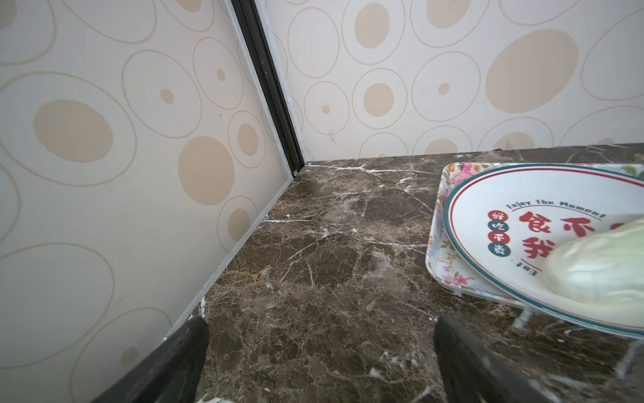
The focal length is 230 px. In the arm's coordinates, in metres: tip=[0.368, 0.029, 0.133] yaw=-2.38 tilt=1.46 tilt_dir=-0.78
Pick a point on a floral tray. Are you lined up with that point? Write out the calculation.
Floral tray: pixel (435, 251)
Spot straight below the gripper: below the picture
Error right in the picture ≈ 0.106 m
Error up in the picture ≈ 0.123 m
Picture right, in the arm's axes = (cos(yaw), sin(yaw)) = (cos(-2.38), sin(-2.38)) = (-0.724, -0.690)
Picture up, in the arm's axes = (-sin(yaw), cos(yaw)) = (0.690, -0.724)
Move = error right × picture right + error up × picture up = 0.106 × (-0.724, -0.690) + 0.123 × (0.690, -0.724) = (0.008, -0.162) m
New position = tip + move = (0.368, 0.029) + (0.008, -0.162) = (0.376, -0.133) m
Length of the move = √(0.008² + (-0.162)²) = 0.162 m
Lined up (within 0.02 m)? 0.162 ≥ 0.02, so no
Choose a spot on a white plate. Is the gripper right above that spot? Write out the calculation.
White plate: pixel (488, 195)
Spot straight below the gripper: below the picture
Error right in the picture ≈ 0.196 m
Error up in the picture ≈ 0.185 m
Picture right, in the arm's axes = (cos(yaw), sin(yaw)) = (cos(-2.38), sin(-2.38)) = (-0.724, -0.690)
Picture up, in the arm's axes = (-sin(yaw), cos(yaw)) = (0.690, -0.724)
Move = error right × picture right + error up × picture up = 0.196 × (-0.724, -0.690) + 0.185 × (0.690, -0.724) = (-0.014, -0.269) m
New position = tip + move = (0.368, 0.029) + (-0.014, -0.269) = (0.354, -0.240) m
Length of the move = √((-0.014)² + (-0.269)²) = 0.269 m
Lined up (within 0.02 m)? 0.269 ≥ 0.02, so no
